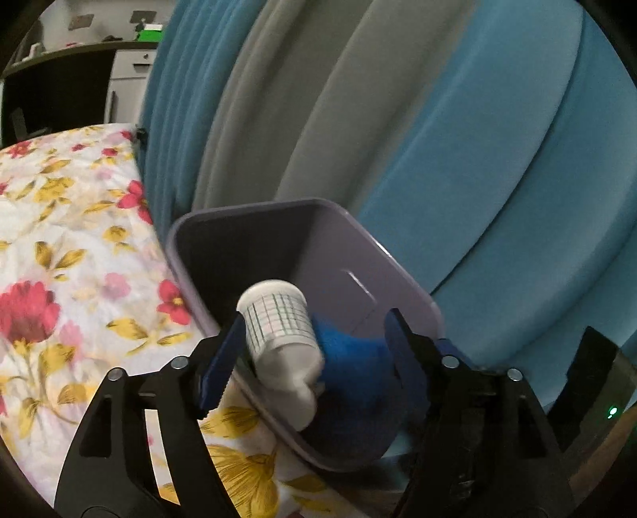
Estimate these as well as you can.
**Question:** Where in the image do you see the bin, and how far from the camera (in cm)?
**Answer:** (402, 279), 29.1 cm

